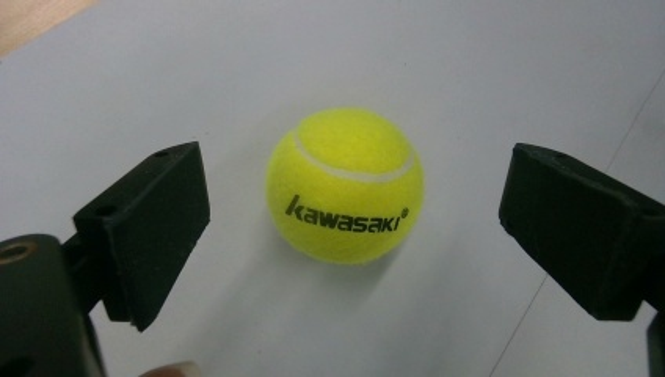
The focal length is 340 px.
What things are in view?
There is a yellow tennis ball, a pale surface and two black gripper jaws.
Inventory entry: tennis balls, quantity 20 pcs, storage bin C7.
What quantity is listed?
The listed quantity is 20 pcs.
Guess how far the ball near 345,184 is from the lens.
Maybe 11.8 cm.
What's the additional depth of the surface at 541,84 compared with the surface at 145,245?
Close to 15.8 cm.
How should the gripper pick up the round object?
Center the jaws on either side of it and close them gently until it is held firmly.
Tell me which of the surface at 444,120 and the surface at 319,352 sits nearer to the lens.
It's the surface at 319,352.
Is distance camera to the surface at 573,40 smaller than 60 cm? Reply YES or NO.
YES
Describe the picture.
A yellow tennis ball with black lettering sits on a pale surface between two black gripper jaws.
